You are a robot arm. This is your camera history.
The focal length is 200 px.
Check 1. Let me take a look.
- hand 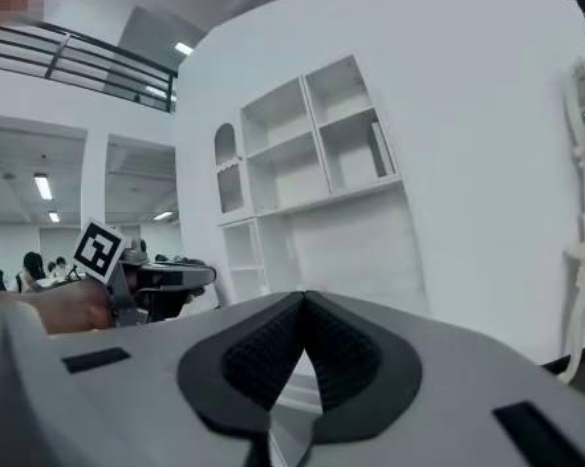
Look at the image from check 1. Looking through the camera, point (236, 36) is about 5 feet away.
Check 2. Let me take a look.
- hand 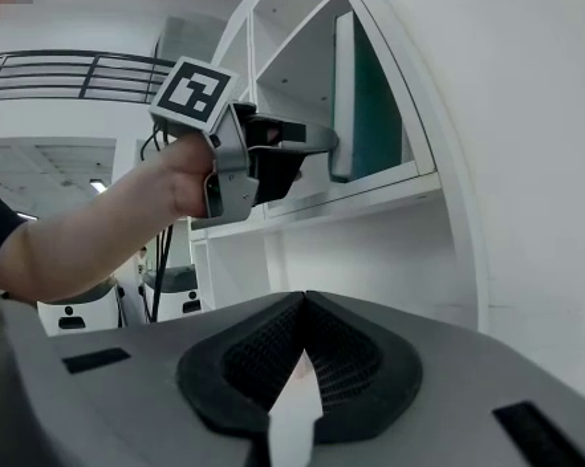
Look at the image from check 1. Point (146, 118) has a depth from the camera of 6 feet.
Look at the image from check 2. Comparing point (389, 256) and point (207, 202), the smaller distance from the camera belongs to point (207, 202).
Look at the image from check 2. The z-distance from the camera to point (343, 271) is 2 feet.
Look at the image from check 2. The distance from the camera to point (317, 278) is 2 feet.
